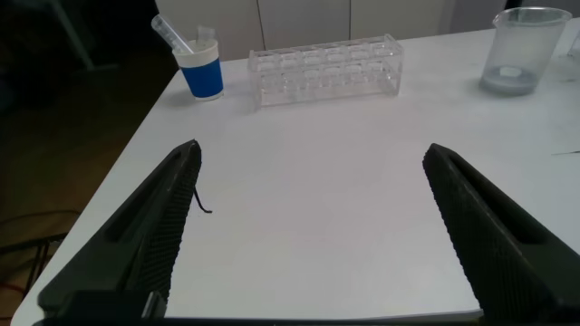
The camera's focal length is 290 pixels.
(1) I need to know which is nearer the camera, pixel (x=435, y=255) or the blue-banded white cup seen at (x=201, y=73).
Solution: Pixel (x=435, y=255).
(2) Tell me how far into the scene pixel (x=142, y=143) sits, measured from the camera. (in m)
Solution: Approx. 0.455 meters.
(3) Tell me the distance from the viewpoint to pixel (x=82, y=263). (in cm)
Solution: Approx. 6.7 centimeters.
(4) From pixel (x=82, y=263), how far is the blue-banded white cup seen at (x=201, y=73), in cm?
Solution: Approx. 47.8 centimeters.
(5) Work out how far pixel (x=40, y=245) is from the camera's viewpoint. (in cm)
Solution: Approx. 100.4 centimeters.
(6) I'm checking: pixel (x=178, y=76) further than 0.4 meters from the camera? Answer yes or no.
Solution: Yes.
